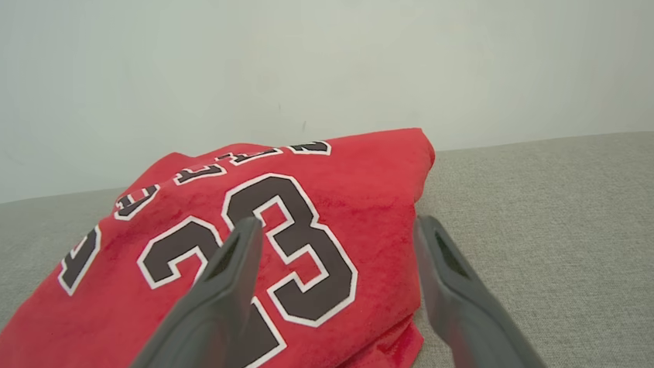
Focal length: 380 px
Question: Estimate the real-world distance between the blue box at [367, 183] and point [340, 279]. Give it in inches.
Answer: Not visible

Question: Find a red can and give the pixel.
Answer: Not found

Question: Does point [408, 17] lie beyond 30 in of the camera?
Answer: No

Question: Give a pixel on the jersey, and its distance along the optical axis in inches.
Answer: [358, 182], 8.4 in

